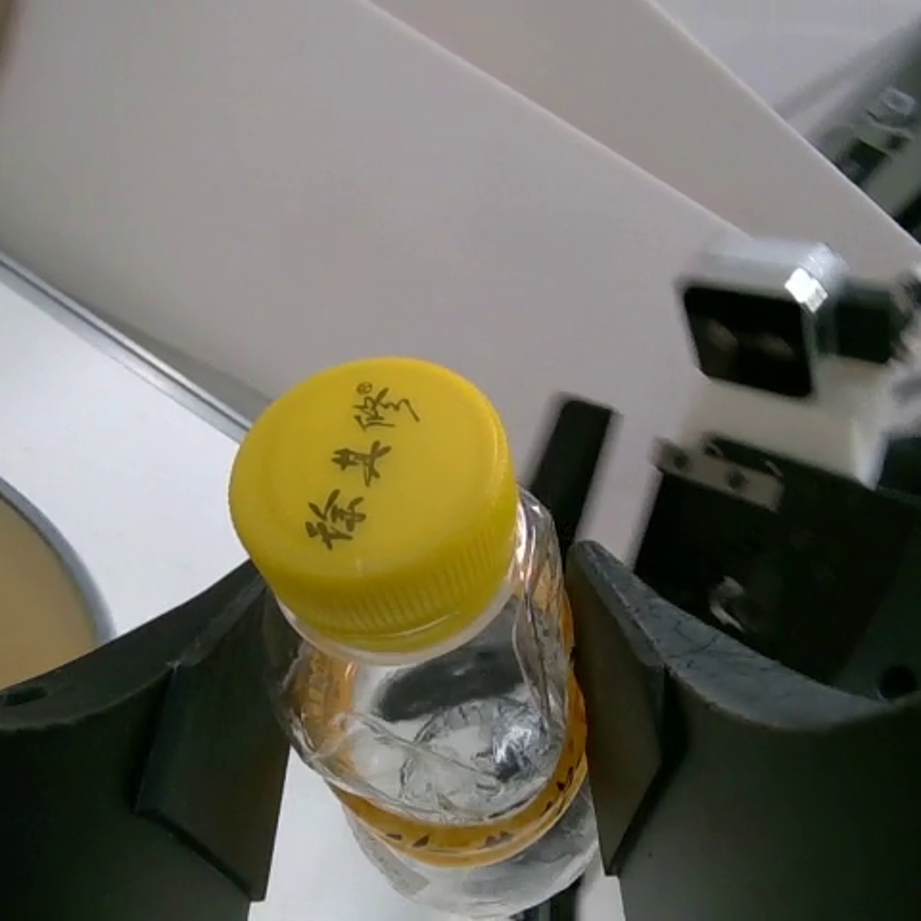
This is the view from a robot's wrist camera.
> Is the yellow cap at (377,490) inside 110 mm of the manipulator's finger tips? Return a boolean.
true
